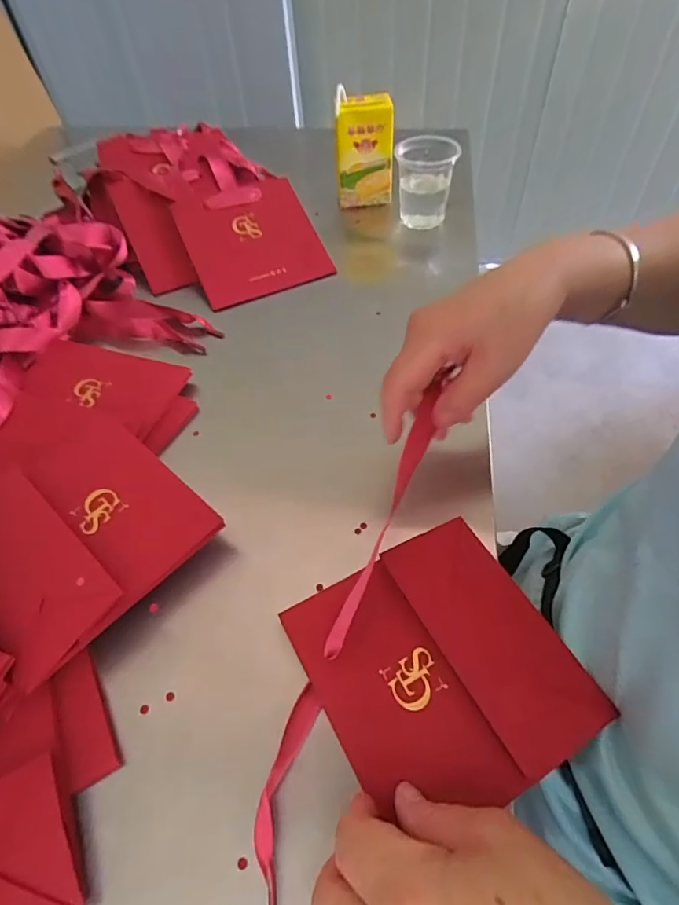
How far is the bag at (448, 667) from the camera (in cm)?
27.6
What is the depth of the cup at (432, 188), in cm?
57.1
